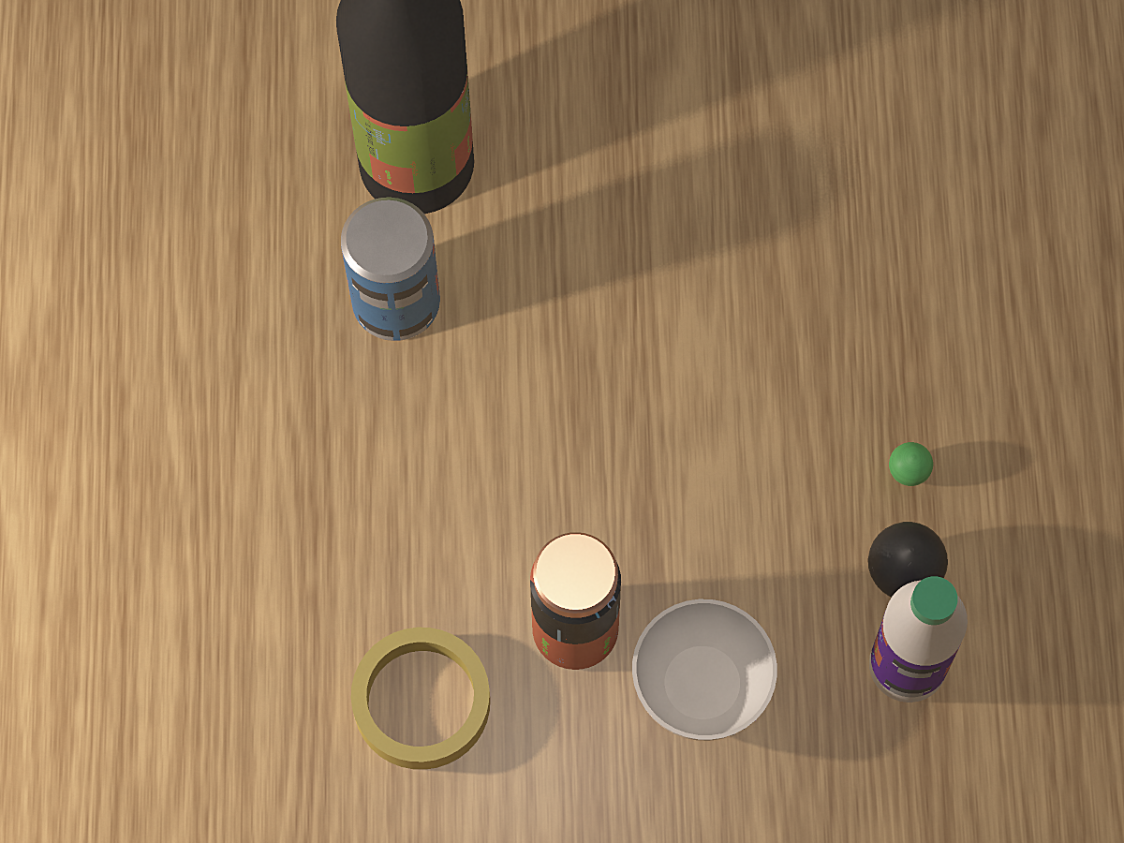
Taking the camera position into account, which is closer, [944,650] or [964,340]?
[944,650]

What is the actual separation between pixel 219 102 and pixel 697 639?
0.560 metres

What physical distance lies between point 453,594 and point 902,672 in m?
0.331

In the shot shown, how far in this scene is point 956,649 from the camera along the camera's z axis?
202.0cm

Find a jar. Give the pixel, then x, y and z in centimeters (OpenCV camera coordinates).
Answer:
(575, 600), at (0.9, 12.0, 199.2)

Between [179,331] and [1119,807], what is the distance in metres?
0.769

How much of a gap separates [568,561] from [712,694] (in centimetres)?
18.3

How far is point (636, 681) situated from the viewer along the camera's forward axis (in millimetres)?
2078

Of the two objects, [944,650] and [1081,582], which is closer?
[944,650]

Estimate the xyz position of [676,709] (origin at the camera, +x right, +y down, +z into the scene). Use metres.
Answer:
(0.082, 0.205, 2.110)

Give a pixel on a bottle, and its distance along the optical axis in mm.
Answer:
(918, 640), 1993 mm

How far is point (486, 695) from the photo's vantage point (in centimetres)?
209.4

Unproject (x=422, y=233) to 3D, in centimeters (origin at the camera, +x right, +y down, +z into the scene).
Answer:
(-9.9, -13.3, 210.7)

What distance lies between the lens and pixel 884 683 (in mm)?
2097

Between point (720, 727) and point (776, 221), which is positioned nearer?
point (720, 727)

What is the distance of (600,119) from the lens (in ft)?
7.453

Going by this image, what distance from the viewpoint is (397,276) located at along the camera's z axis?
2.098 meters

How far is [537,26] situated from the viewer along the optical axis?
2.298 meters

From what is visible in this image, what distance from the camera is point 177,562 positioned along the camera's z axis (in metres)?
2.153
